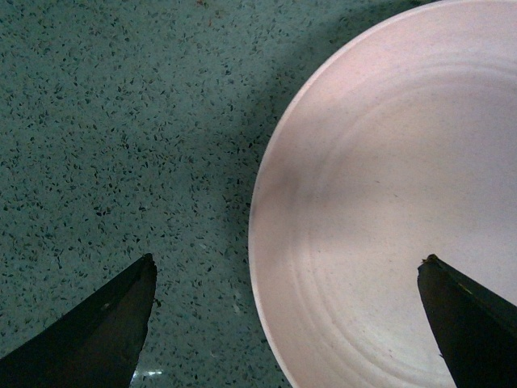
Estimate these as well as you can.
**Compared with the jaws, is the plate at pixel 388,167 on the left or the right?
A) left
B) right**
B

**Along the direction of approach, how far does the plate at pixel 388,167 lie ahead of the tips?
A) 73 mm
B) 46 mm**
A

